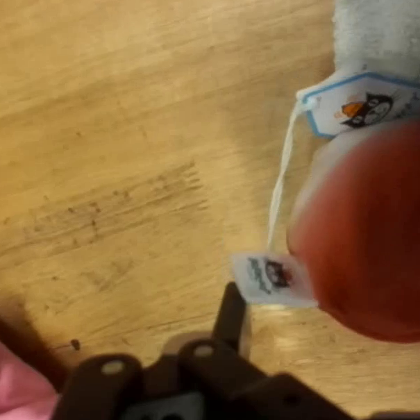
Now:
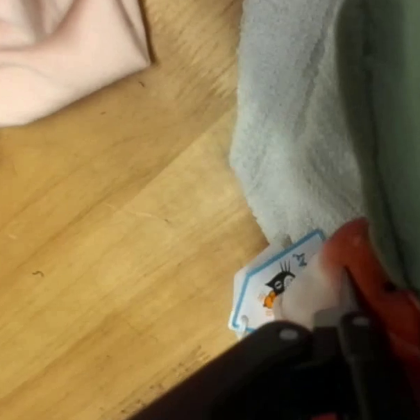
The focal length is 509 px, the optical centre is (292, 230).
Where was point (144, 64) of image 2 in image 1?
out of view
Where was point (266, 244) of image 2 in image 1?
[331, 64]
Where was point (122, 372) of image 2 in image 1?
[88, 161]
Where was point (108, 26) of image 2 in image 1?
out of view
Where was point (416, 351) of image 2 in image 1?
on the gripper
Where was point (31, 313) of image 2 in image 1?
[6, 42]
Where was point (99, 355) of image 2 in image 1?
[69, 129]
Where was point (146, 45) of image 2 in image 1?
out of view
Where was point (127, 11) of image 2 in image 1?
out of view
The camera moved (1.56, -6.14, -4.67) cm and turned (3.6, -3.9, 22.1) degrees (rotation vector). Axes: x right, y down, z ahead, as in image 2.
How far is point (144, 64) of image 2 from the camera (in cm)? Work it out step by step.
Same point in image 1: out of view, so can't triangulate
Estimated depth: about 20.9 cm
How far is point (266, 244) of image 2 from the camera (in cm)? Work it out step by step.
Same point in image 1: (331, 64)
Lens distortion: small
Without the rotation = (331, 64) rotated by (-3.6, 3.9, -22.1) degrees = (306, 89)
Disparity in y = 89 - 244 = -155 px
Pixels from centre = 89 - 230 = -141 px
Depth = (focal length * move down - pixels from centre * move ahead) / disparity = (509 * (-6.14) - (-141) * (-4.67)) / (-155) = (-3125.26 - 658.47) / (-155) = -3783.73 / (-155) = 24.4 cm
